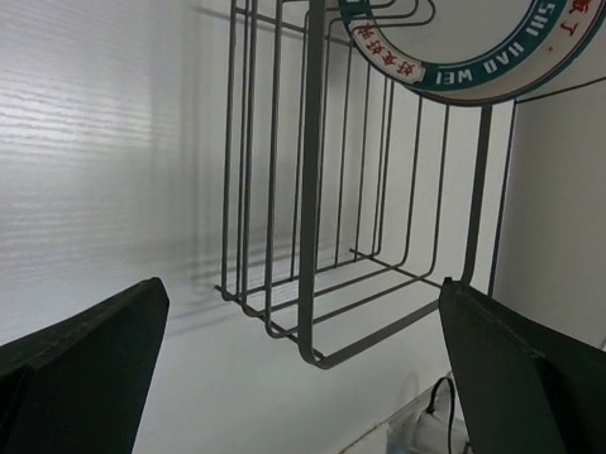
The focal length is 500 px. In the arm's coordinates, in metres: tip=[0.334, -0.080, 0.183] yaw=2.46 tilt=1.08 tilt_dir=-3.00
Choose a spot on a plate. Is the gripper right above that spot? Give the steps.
Plate: pixel (467, 12)
Going straight down, the gripper lands at: (37, 227)
Gap right in the picture ≈ 0.312 m
Gap up in the picture ≈ 0.150 m
Picture right, in the arm's axes = (cos(yaw), sin(yaw)) = (cos(2.46), sin(2.46)) = (-0.777, 0.630)
Picture up, in the arm's axes = (-sin(yaw), cos(yaw)) = (-0.630, -0.777)
Move = gap right · picture right + gap up · picture up = 0.312 · (-0.777, 0.630) + 0.150 · (-0.630, -0.777) = (-0.337, 0.080) m
New position = tip + move = (0.334, -0.080) + (-0.337, 0.080) = (-0.003, 0.000) m
Distance to move = √((-0.337)² + 0.080²) = 0.346 m
Lined up (within 0.02 m)? 0.346 ≥ 0.02, so no
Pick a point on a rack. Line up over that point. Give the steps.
Rack: pixel (338, 204)
Going straight down, the gripper lands at: (37, 227)
Gap right in the picture ≈ 0.275 m
Gap up in the picture ≈ -0.017 m, after correcting for the viewing angle (in raw pixels, the point is above the landing spot)
Picture right, in the arm's axes = (cos(yaw), sin(yaw)) = (cos(2.46), sin(2.46)) = (-0.777, 0.630)
Picture up, in the arm's axes = (-sin(yaw), cos(yaw)) = (-0.630, -0.777)
Move = gap right · picture right + gap up · picture up = 0.275 · (-0.777, 0.630) + (-0.017) · (-0.630, -0.777) = (-0.203, 0.186) m
New position = tip + move = (0.334, -0.080) + (-0.203, 0.186) = (0.131, 0.106) m
Distance to move = √((-0.203)² + 0.186²) = 0.275 m
Already lined up (within 0.02 m)? 0.275 ≥ 0.02, so no
